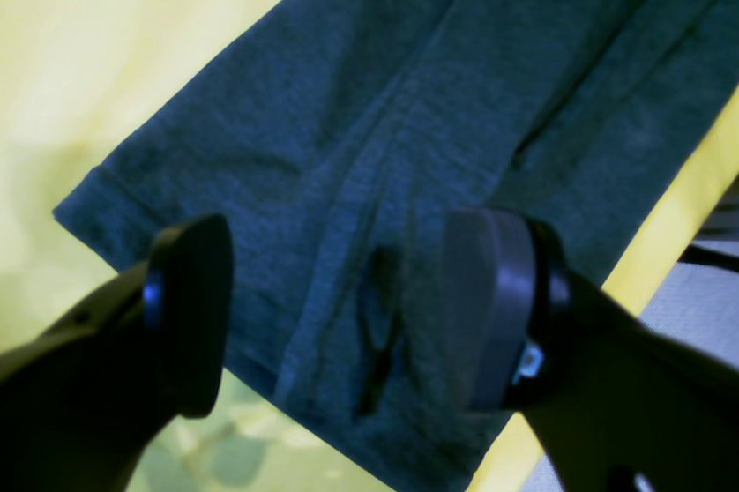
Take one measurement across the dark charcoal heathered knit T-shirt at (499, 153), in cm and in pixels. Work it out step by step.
Physical size ≈ 17.9 cm
Edges: (278, 4), (629, 241)
Apparent size = √((629 − 278)² + (241 − 4)²) = 424 px
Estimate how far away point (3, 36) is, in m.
0.160
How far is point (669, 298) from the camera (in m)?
1.107
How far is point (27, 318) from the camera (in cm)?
17.1
